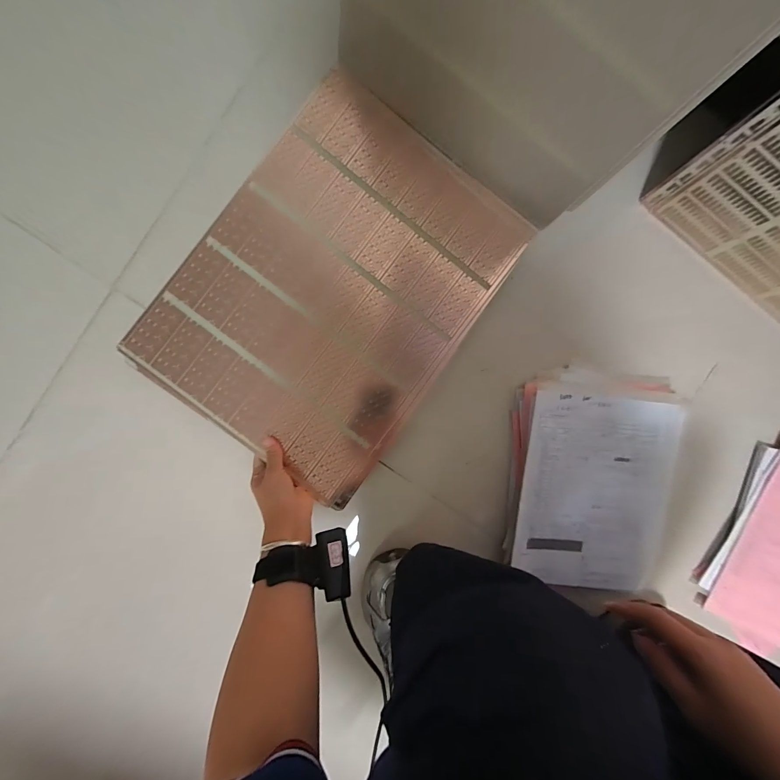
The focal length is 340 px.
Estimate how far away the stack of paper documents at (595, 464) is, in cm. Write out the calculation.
Edges: (595, 371), (595, 590)
Real size: about 33.5 cm
Size in the image = 590 - 371 = 219 px
Distance from the camera = focal length * real size / size in the image = 340 * 33.5 / 219 = 52.0 cm
